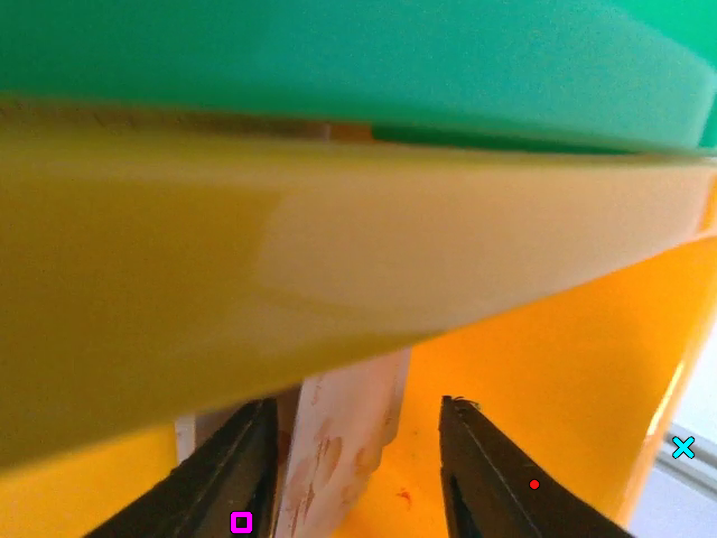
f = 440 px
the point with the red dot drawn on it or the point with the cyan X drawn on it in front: point with the red dot drawn on it
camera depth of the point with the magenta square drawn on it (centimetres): 7.8
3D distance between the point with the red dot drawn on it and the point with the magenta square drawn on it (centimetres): 5.1
